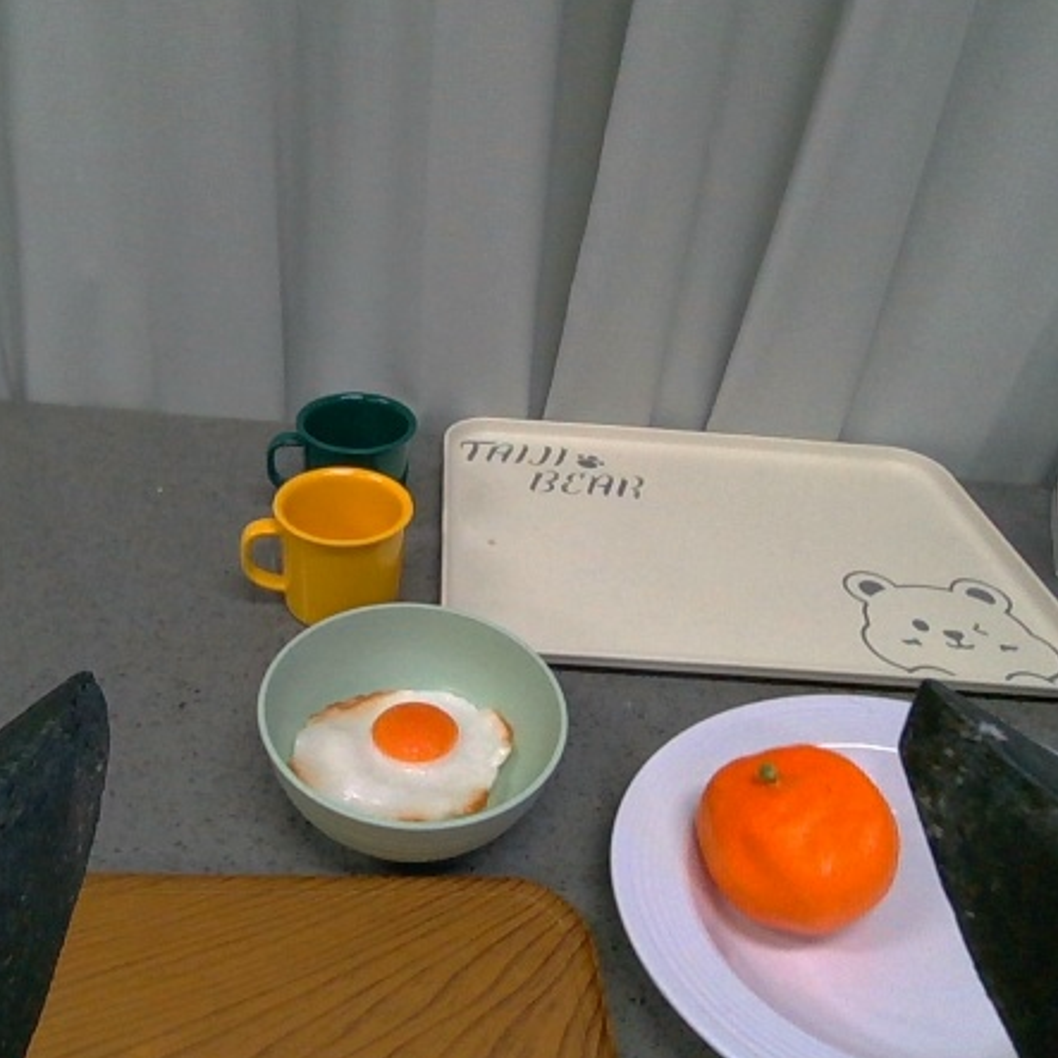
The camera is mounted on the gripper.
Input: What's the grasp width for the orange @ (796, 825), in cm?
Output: 7.6 centimeters
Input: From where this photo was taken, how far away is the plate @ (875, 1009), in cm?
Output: 36.4 centimeters
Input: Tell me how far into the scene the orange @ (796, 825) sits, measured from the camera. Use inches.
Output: 14.4 inches
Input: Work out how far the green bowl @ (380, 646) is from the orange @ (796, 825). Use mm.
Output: 200 millimeters
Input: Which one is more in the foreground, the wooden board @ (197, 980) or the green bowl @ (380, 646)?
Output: the wooden board
